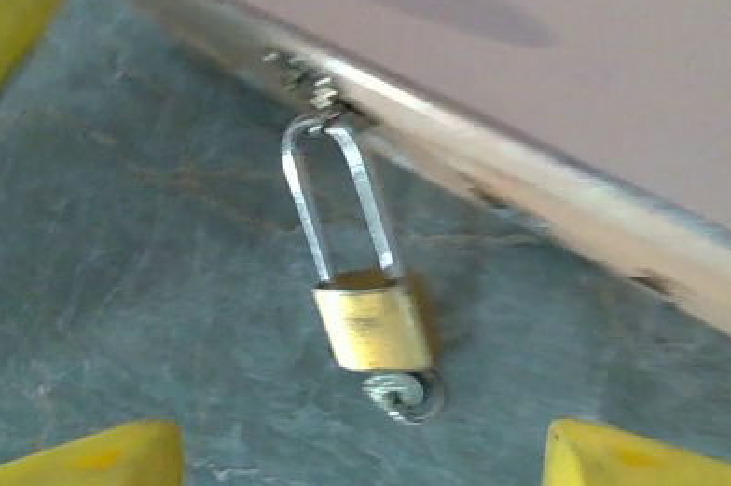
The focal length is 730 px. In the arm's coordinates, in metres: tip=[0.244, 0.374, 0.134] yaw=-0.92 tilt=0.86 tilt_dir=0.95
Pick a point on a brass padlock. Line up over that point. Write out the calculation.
Brass padlock: pixel (377, 319)
Going straight down, the gripper lands at: (505, 452)
Offset right in the picture: about -0.027 m
Offset up in the picture: about 0.033 m
Picture right, in the arm's axes = (cos(yaw), sin(yaw)) = (cos(-0.92), sin(-0.92)) = (0.606, -0.796)
Picture up, in the arm's axes = (-sin(yaw), cos(yaw)) = (0.796, 0.606)
Move = offset right * picture right + offset up * picture up = -0.027 * (0.606, -0.796) + 0.033 * (0.796, 0.606) = (0.010, 0.041) m
New position = tip + move = (0.244, 0.374) + (0.010, 0.041) = (0.254, 0.415) m
Length of the move = sqrt(0.010^2 + 0.041^2) = 0.042 m
Lined up to begin with (within 0.02 m)? 0.042 >= 0.02, so no
